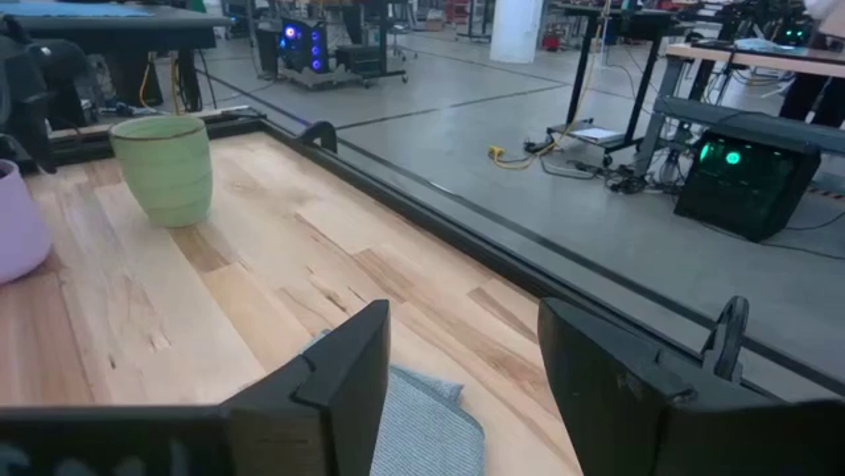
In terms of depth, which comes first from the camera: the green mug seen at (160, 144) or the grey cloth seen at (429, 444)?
The grey cloth is in front.

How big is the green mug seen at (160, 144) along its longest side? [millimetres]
It's about 121 millimetres long.

